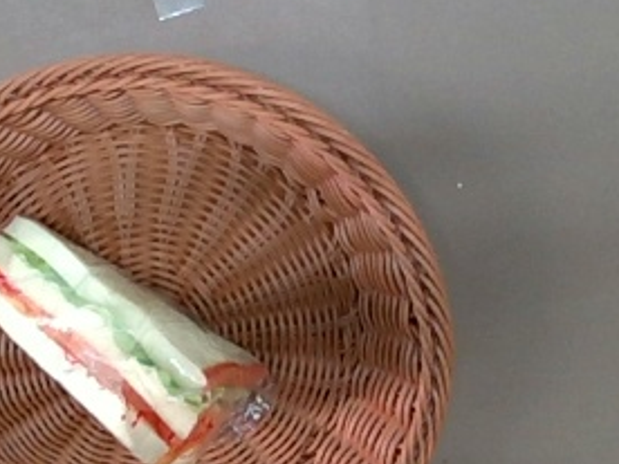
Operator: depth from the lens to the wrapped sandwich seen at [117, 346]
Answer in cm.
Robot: About 36 centimetres
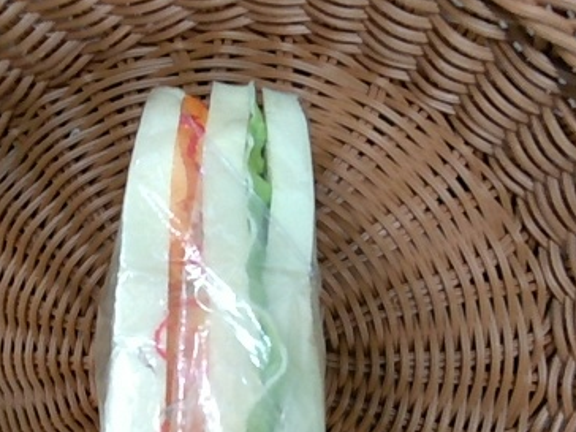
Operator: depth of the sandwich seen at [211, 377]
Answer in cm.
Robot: About 13 centimetres
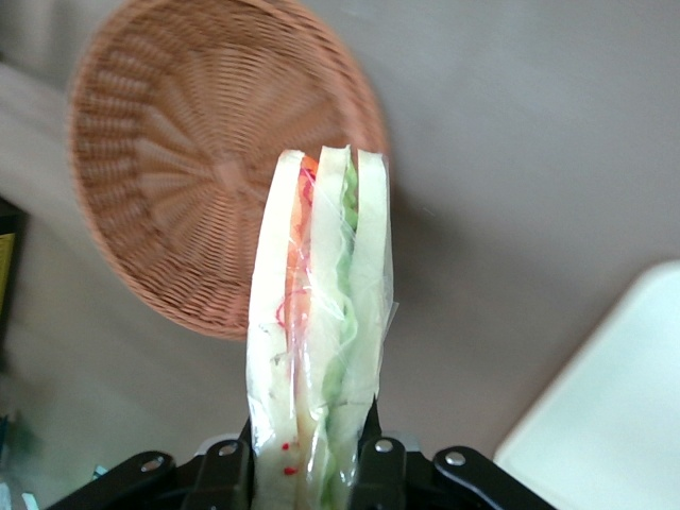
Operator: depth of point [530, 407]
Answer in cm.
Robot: About 38 centimetres
